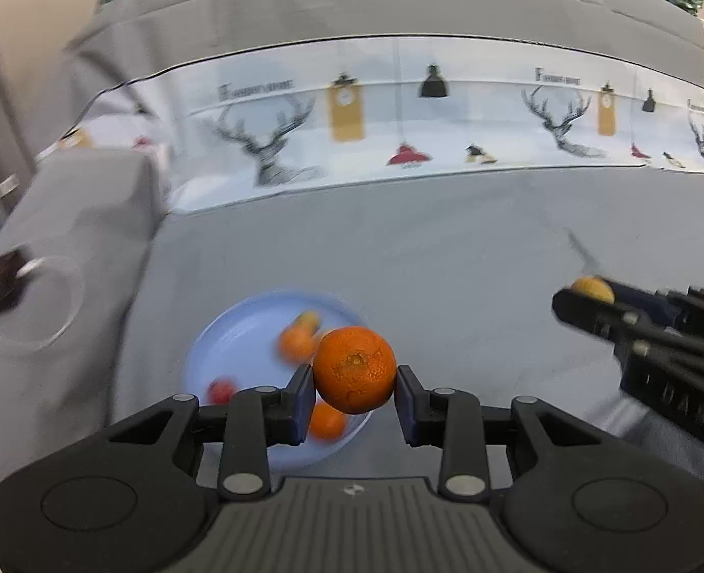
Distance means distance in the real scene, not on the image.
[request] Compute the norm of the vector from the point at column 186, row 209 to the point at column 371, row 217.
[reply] 12.2 inches
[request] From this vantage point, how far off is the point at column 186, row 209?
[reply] 23.1 inches
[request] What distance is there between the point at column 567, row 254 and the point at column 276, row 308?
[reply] 15.9 inches
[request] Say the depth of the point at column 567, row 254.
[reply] 18.8 inches
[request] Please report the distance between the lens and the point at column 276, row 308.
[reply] 16.5 inches
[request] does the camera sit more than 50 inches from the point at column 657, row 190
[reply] nope
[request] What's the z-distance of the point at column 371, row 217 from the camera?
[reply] 21.6 inches
